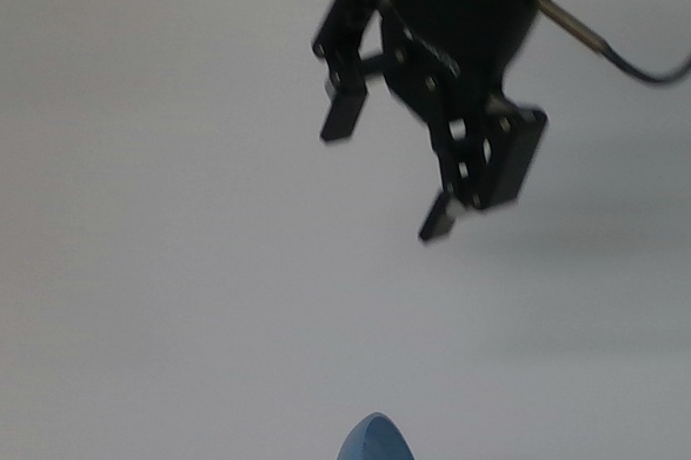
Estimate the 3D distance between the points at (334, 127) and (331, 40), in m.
0.052
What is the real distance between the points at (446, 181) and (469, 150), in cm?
2.1
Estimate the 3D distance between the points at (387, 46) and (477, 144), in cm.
7.0
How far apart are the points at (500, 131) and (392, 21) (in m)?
0.090
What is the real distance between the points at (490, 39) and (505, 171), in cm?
6.9
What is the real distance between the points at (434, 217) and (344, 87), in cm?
9.7
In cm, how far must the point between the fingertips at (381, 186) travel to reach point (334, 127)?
4.5
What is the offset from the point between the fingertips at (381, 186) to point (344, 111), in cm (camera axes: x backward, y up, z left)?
0.2, 4.4, 2.2
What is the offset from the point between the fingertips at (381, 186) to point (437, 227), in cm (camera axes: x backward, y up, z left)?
2.9, -2.6, -3.4
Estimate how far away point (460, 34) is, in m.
0.515
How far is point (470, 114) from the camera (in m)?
0.551
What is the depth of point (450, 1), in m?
0.506
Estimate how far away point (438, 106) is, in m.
0.550
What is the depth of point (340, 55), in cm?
60.2
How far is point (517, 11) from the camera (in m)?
0.513
